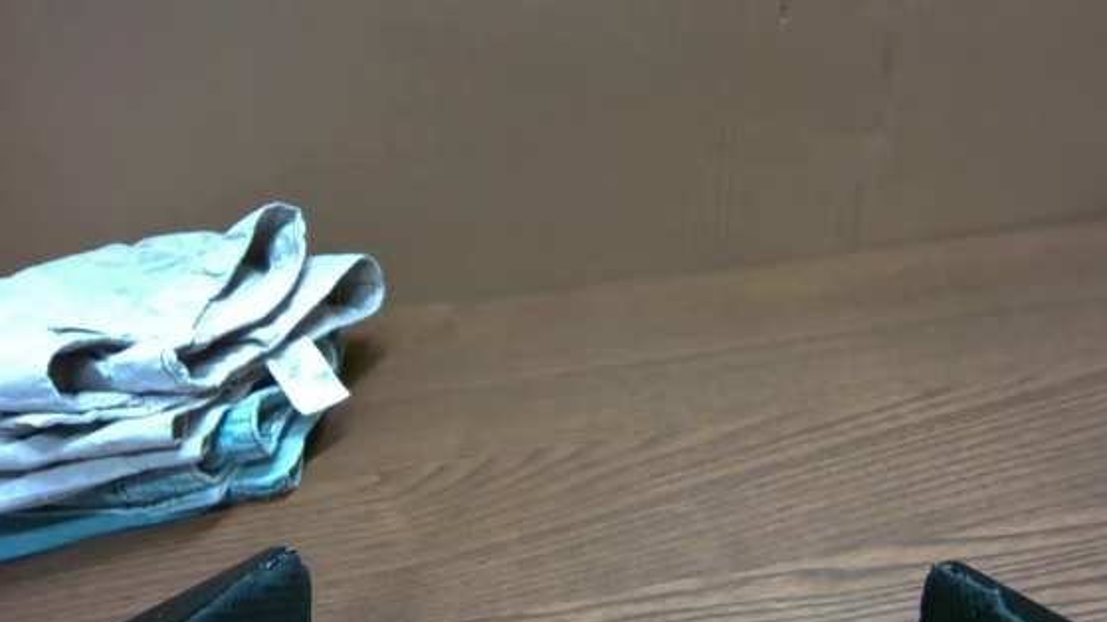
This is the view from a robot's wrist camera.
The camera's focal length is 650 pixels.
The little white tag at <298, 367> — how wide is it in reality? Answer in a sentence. The physical width of the little white tag at <298, 367> comes out to 3.1 cm.
